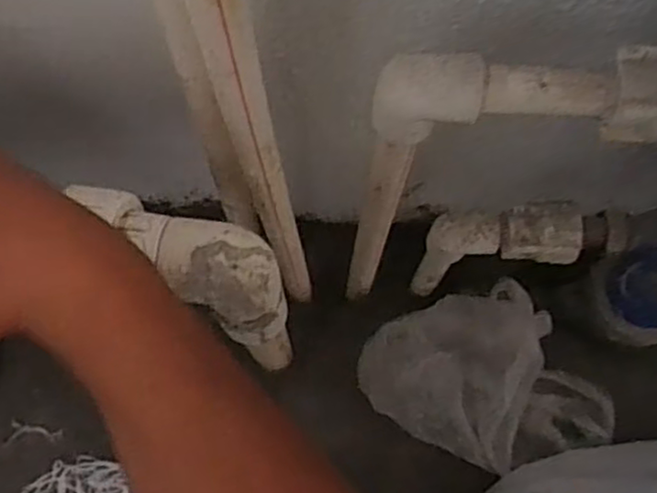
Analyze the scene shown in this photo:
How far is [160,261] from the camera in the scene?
1.092ft

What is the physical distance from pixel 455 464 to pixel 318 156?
29.6 centimetres

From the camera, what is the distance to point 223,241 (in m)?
0.33

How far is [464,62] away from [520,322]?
308 mm

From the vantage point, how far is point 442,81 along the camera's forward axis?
0.913 ft

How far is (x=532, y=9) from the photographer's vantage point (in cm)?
34.9

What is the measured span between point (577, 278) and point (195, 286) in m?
0.41

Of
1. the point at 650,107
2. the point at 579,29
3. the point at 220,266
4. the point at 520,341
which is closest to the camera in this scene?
the point at 650,107

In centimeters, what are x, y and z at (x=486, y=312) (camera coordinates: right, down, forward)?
(12.4, 5.2, 55.4)

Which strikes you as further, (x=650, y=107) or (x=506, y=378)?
(x=506, y=378)

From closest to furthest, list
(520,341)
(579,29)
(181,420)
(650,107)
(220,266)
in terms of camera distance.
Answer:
(181,420)
(650,107)
(220,266)
(579,29)
(520,341)

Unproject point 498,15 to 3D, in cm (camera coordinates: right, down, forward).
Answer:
(8.5, -11.5, 35.2)

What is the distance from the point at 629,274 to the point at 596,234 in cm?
12.2

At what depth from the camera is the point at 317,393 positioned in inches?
26.34

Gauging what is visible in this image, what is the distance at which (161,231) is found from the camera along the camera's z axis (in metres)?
0.34

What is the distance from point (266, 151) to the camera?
0.33 m

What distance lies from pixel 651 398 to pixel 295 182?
1.343 ft

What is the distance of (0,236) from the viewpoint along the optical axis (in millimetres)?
234

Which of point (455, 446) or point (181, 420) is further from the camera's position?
point (455, 446)

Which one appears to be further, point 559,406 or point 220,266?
point 559,406

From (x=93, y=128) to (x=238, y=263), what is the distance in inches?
13.09

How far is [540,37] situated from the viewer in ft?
1.21

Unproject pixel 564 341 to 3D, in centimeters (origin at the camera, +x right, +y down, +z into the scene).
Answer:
(22.2, 8.9, 66.3)
